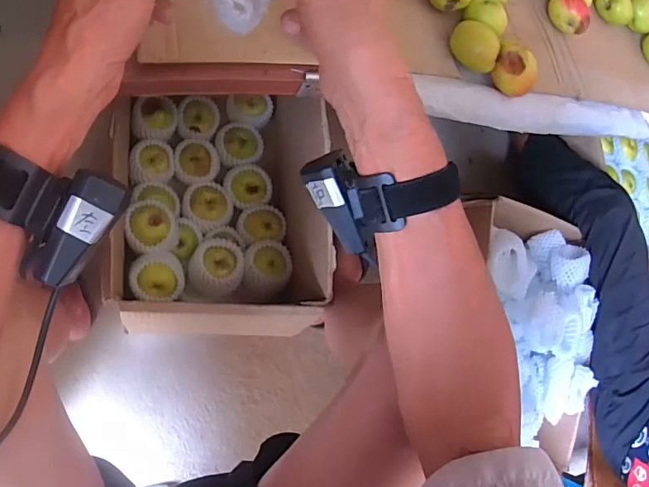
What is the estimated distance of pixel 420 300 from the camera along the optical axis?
0.314m

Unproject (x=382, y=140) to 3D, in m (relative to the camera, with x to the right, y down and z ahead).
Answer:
(0.035, -0.059, 0.291)

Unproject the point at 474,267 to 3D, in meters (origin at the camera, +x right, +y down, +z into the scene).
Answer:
(0.094, 0.013, 0.305)

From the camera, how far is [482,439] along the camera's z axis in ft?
1.021

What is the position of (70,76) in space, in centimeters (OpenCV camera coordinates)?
(-12.8, -9.2, 23.4)

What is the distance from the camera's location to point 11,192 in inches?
8.76

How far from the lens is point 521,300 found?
29.74 inches

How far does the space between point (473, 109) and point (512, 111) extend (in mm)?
65

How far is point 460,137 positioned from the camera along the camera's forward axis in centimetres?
103.4

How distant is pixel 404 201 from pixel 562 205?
63.1 cm

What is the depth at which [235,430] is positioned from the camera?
2.599 feet

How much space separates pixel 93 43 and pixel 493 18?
1.559 ft

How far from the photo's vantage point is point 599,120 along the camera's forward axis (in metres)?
0.630

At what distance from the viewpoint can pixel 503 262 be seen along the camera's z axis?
718mm

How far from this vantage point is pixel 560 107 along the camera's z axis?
598mm
